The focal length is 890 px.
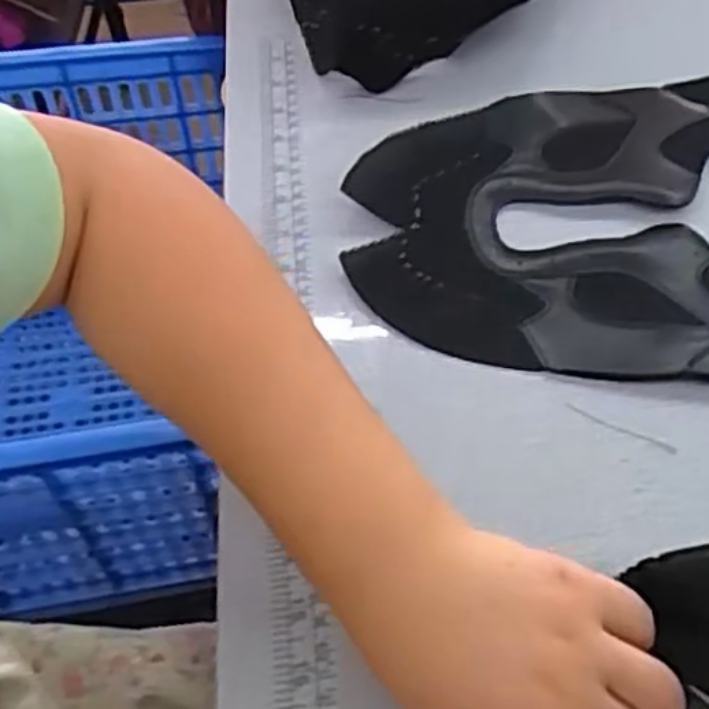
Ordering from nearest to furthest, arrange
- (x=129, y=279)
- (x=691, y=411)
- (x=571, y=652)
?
(x=571, y=652), (x=129, y=279), (x=691, y=411)

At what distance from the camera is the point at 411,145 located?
0.53m

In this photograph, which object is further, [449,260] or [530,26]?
[530,26]

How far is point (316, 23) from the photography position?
21.52 inches

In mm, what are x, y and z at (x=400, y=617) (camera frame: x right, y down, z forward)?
(18, 92, 335)

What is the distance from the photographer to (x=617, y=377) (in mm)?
453

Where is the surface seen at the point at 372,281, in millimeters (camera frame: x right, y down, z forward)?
(11, -41, 487)

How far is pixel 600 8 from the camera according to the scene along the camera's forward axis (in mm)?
657

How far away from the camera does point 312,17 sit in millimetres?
547

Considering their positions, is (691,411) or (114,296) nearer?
(114,296)

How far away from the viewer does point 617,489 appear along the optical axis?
435 millimetres

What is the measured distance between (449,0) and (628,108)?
13.6 centimetres

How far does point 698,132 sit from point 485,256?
17.0cm

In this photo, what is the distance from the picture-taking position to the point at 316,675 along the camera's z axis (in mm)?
396

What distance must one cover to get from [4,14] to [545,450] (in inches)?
34.98

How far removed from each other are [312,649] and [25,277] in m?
0.20

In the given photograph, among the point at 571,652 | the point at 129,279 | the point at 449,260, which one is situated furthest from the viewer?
the point at 449,260

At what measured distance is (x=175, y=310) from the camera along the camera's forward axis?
0.36m

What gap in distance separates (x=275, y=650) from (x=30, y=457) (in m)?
0.28

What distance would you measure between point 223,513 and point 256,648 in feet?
0.18

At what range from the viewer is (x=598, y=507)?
17.18 inches

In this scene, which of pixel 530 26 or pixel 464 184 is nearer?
pixel 464 184

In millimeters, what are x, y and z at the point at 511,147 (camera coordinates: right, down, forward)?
(97, -127, 527)
